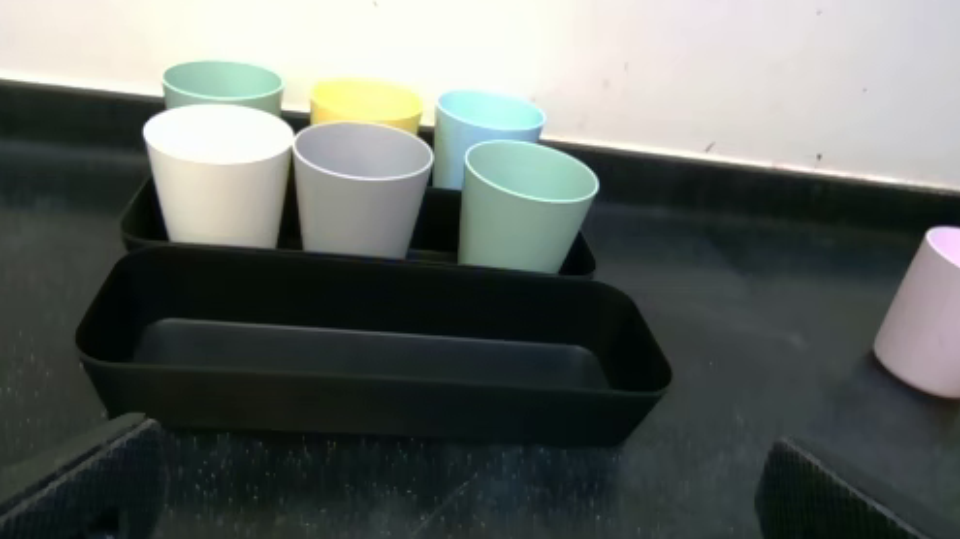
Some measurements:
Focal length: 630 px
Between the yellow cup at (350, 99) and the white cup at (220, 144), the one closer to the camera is the white cup.
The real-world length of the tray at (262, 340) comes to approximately 27.6 cm.
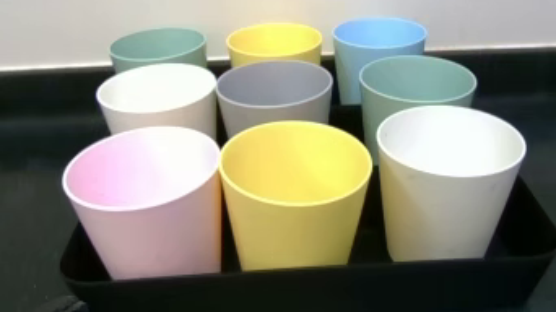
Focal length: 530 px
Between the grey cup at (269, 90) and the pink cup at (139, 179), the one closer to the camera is the pink cup.
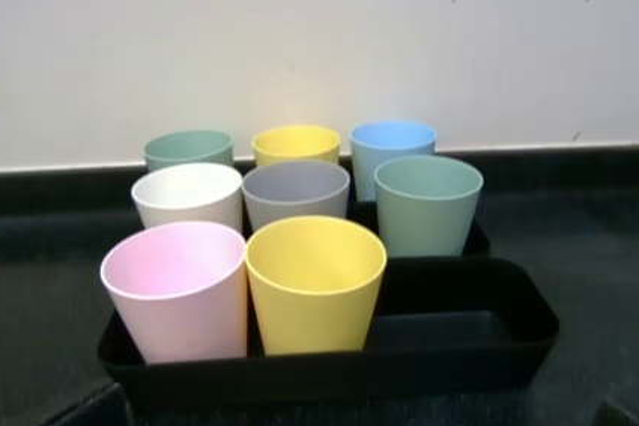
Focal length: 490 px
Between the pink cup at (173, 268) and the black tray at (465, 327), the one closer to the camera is the pink cup.
